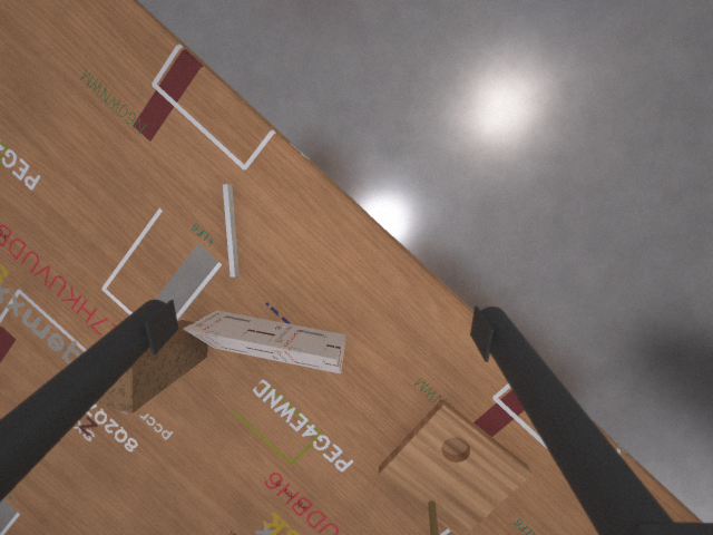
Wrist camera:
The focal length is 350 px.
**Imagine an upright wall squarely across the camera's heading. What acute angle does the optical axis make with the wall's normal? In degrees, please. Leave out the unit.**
78

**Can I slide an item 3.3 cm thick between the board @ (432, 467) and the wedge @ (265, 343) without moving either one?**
yes

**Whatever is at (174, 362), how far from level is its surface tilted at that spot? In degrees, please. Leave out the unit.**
90

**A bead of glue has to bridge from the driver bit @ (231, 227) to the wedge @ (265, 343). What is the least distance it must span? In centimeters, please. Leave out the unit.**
2.8

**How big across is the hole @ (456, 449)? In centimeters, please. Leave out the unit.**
1.9

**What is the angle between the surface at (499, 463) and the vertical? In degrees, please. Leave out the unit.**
90

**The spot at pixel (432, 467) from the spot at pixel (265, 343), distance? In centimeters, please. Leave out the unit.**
14.5

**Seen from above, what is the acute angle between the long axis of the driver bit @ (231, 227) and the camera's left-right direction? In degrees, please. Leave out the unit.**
89

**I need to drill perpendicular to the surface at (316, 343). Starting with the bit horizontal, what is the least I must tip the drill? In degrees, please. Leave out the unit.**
0

